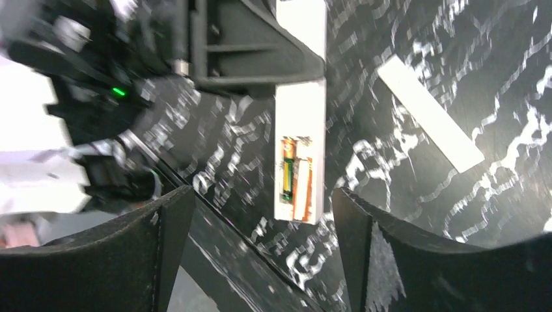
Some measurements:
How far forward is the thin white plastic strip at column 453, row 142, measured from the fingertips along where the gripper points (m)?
0.130 m
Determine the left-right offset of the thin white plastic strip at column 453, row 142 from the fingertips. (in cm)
right 20.8 cm
